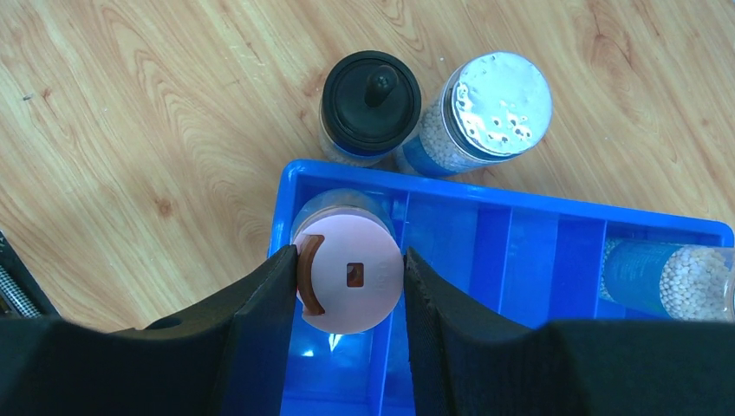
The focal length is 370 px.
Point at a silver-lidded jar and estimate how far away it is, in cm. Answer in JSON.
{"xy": [485, 119], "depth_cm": 19.3}
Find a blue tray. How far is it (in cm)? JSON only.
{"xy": [493, 223], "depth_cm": 31.7}
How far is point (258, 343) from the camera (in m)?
0.092
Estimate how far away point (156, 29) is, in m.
0.315
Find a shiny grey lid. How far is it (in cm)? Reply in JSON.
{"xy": [501, 94], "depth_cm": 19.4}
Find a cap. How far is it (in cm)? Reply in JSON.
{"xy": [371, 95], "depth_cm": 20.5}
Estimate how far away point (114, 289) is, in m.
0.308
